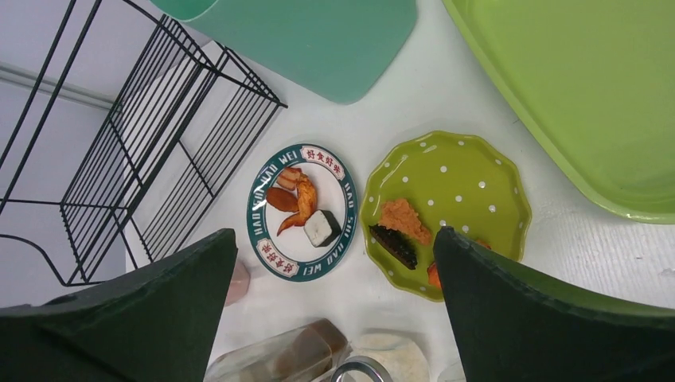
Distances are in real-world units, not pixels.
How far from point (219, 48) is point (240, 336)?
540mm

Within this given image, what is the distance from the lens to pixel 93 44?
683mm

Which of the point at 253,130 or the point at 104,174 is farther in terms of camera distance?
the point at 104,174

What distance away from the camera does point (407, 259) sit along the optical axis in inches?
15.60

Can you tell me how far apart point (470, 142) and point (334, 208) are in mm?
198

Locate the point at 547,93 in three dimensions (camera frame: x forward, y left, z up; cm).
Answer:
(36.8, -22.6, 10.9)

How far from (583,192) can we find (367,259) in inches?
10.13

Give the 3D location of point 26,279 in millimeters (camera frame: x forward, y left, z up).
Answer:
(656, 600, -165)

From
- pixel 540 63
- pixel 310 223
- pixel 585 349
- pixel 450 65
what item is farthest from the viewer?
pixel 310 223

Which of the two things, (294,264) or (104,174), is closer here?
(294,264)

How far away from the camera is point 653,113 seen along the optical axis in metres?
0.320

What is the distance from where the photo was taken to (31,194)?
704 mm

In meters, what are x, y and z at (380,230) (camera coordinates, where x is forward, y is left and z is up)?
(0.419, -0.051, -0.044)

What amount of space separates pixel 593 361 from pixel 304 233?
461mm

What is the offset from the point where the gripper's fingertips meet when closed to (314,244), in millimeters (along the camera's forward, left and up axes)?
(320, 31, -51)

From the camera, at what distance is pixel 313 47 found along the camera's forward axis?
0.360m

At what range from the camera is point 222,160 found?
2.056 feet

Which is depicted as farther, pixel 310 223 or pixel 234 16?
pixel 310 223

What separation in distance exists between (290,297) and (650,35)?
1.703ft

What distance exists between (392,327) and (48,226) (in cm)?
73.7

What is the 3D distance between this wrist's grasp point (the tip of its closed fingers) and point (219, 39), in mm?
248

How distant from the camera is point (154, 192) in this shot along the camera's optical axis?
0.732 metres

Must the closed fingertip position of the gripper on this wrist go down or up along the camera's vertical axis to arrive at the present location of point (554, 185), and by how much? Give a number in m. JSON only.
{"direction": "up", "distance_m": 0.027}

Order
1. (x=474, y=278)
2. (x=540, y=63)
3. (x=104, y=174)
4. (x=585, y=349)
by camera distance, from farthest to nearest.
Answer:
1. (x=104, y=174)
2. (x=540, y=63)
3. (x=474, y=278)
4. (x=585, y=349)

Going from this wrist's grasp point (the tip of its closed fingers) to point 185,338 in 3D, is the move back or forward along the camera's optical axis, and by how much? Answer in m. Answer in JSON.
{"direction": "back", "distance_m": 0.049}

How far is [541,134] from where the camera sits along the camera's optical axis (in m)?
0.305

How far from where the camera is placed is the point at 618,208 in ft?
0.872
